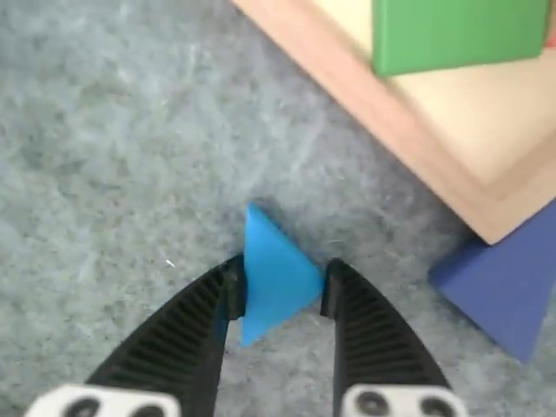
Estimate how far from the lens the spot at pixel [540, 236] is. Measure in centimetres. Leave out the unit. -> 11.4
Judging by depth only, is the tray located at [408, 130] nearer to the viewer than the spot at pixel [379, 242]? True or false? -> True.
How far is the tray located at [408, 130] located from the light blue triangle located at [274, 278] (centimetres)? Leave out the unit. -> 5.5
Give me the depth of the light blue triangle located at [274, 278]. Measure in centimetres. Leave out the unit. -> 11.6
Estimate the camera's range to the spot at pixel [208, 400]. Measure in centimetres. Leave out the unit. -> 8.8
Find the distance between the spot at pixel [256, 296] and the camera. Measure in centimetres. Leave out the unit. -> 11.8
